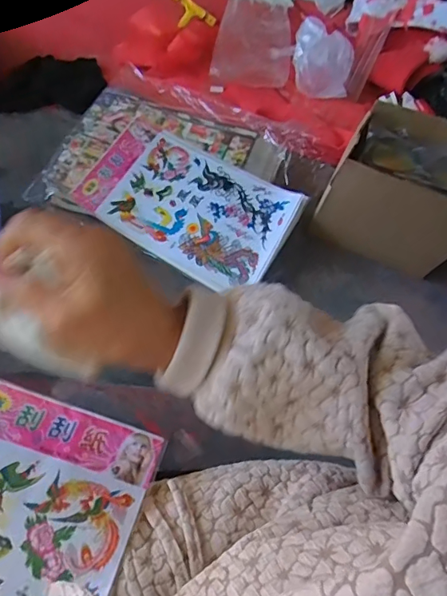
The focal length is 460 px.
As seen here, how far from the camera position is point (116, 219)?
0.641 metres

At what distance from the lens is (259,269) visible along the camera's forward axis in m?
0.618

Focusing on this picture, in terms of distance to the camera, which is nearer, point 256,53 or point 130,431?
point 130,431

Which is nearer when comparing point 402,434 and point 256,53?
point 402,434

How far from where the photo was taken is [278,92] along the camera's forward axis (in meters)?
0.762

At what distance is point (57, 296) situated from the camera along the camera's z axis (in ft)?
0.868

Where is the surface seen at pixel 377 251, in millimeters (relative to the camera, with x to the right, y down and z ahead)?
(223, -68, 671)

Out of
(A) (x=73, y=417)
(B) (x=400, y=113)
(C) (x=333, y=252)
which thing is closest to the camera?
(A) (x=73, y=417)

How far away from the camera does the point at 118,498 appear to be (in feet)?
1.091

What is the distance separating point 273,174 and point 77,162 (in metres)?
0.286

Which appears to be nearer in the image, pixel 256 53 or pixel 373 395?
pixel 373 395

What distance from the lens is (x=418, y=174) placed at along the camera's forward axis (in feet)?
1.823

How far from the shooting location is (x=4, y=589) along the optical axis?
0.291 meters

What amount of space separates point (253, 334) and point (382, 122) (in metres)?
0.449

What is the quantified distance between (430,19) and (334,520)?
2.530 ft

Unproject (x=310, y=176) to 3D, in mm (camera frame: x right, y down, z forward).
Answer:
(135, -187, 715)

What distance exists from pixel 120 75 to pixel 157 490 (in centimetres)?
67.0

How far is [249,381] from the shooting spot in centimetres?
26.0

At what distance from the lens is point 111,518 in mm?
322

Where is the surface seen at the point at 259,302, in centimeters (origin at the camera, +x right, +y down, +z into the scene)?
(2.1, 0.3, 27.9)

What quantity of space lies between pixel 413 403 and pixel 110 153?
55.8 cm

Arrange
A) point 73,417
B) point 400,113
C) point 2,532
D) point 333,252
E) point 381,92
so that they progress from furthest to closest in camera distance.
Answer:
point 381,92, point 333,252, point 400,113, point 73,417, point 2,532

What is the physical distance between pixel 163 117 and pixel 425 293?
0.477 m
